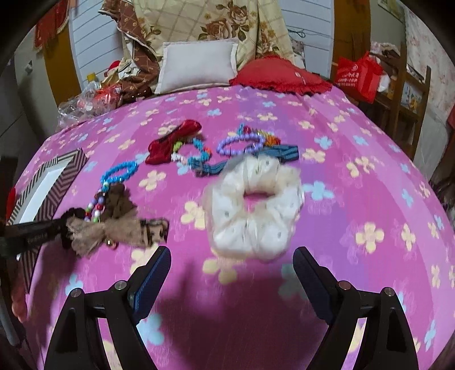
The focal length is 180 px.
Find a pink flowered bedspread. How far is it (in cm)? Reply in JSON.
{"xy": [372, 221], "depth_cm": 16.8}
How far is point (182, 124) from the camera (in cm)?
27.8
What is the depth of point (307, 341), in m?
0.10
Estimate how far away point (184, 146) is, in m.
0.29
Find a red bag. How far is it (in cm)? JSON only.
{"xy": [353, 82], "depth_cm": 64.4}
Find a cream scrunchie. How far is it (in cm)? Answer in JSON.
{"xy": [261, 234], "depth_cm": 14.4}
